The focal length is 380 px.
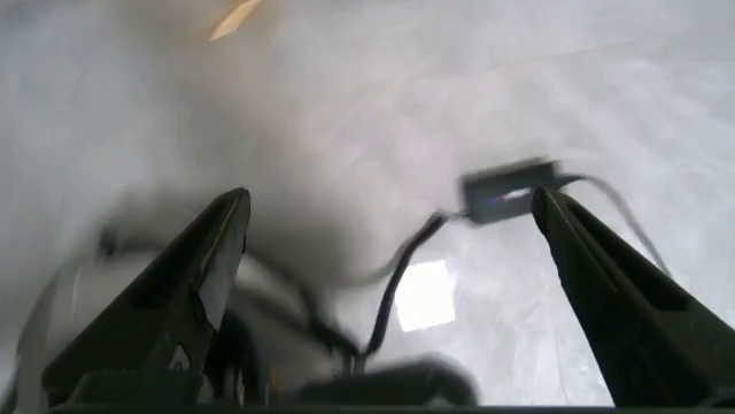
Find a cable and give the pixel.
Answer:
(509, 189)

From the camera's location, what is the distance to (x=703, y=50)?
85.2cm

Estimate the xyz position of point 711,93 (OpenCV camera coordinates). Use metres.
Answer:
(0.802, -0.258, 0.852)

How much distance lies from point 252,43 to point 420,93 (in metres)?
0.379

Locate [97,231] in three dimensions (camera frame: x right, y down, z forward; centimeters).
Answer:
(-57.0, 5.6, 79.4)

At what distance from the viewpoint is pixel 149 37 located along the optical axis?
78.0cm

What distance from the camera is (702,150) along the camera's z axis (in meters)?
0.853

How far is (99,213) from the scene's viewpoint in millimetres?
794

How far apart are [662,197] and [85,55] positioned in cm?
130.4

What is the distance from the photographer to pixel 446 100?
2.725 feet

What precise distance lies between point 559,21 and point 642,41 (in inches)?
7.90

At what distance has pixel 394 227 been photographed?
82.7 cm

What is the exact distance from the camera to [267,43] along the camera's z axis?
798mm

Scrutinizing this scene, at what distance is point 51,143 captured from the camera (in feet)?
2.576

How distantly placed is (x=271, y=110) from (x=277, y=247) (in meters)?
0.297
